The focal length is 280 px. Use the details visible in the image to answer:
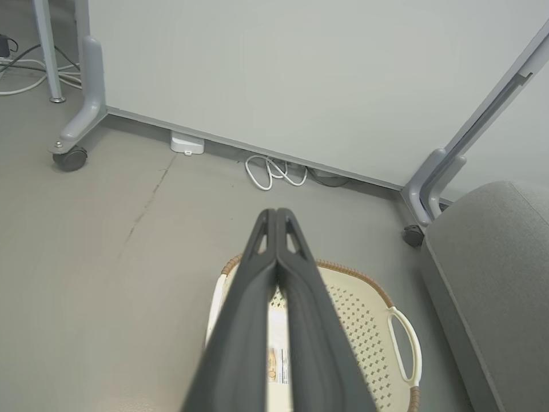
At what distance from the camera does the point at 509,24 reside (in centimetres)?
57.0

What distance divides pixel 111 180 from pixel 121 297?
0.303 m

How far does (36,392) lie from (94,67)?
2.160ft

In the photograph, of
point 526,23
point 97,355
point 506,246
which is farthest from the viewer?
point 526,23

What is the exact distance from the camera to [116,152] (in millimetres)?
737

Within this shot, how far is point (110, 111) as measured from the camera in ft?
2.450

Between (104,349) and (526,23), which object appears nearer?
(104,349)

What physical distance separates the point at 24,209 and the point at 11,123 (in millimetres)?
313

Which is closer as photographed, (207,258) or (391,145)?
(207,258)

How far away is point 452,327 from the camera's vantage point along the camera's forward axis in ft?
1.810

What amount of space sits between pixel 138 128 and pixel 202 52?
33.0 cm

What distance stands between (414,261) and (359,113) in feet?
1.469

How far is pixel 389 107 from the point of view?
71.8cm

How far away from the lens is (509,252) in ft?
1.541

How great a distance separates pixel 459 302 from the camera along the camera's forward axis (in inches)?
21.11

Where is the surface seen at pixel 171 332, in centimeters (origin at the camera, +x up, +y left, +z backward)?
(-21.4, 17.4, -48.3)

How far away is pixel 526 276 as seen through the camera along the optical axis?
0.430 m

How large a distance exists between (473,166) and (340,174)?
42.3cm

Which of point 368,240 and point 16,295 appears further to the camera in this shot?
point 368,240

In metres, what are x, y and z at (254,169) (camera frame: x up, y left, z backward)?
(0.112, 0.058, -0.862)

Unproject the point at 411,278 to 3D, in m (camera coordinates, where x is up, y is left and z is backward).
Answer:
(-0.196, -0.370, -0.741)

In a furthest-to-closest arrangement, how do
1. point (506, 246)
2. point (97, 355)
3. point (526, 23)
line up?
point (526, 23) → point (506, 246) → point (97, 355)

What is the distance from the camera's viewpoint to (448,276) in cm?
57.9
